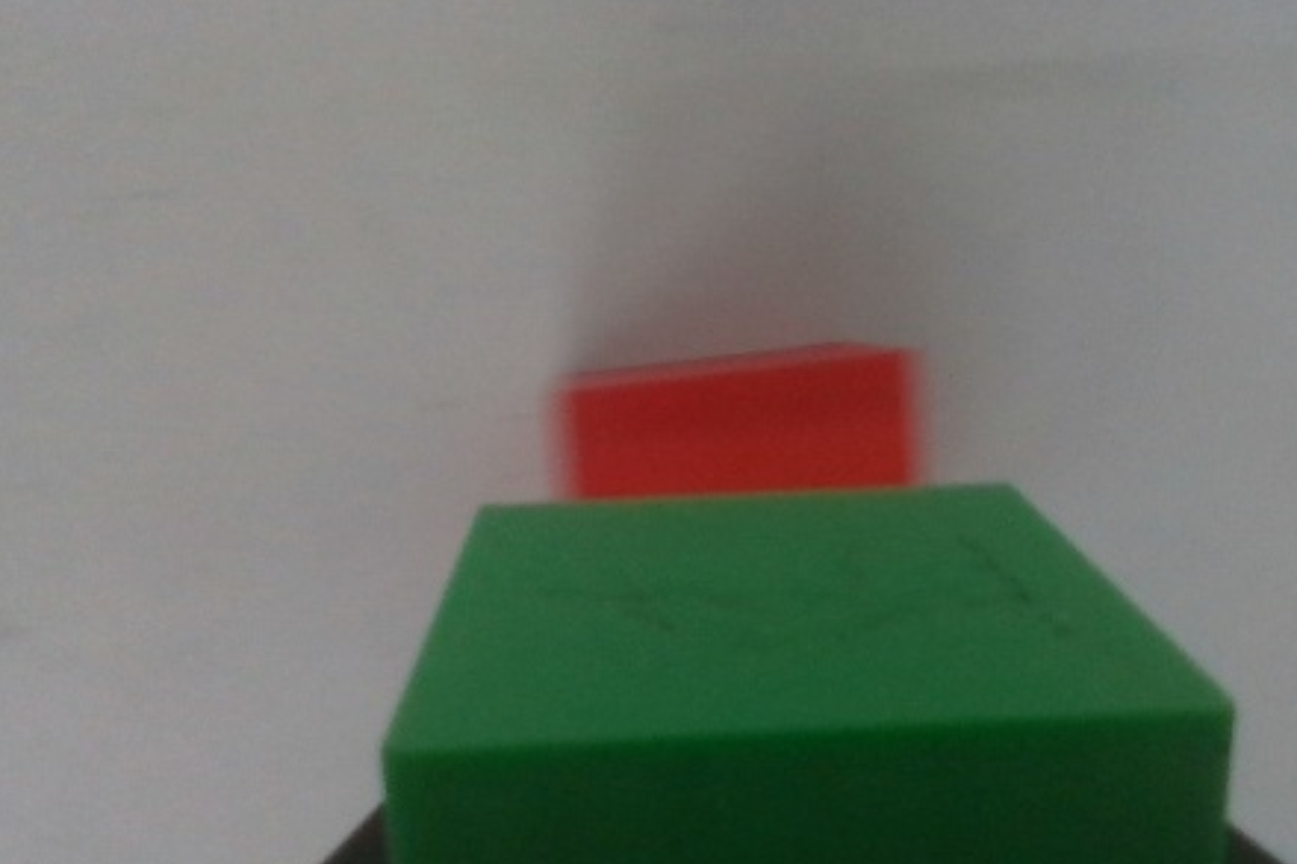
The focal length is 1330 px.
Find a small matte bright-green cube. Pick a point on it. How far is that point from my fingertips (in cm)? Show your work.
Where the fingertips would meet: at (793, 843), depth ≈ 11.9 cm
Small matte bright-green cube: at (809, 756), depth ≈ 8.8 cm
Forward = object depth − fingertip depth = 8.8 − 11.9 = -3.1 cm
Right of the fingertips ≈ 0.0 cm
Down from the fingertips ≈ -1.3 cm
Straight-line distance = √(forward² + right² + down²) = √((-3.1)² + 0.0² + (-1.3)²) = 3.4 cm
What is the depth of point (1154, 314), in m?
0.233
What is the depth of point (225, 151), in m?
0.215
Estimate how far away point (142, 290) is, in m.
0.217
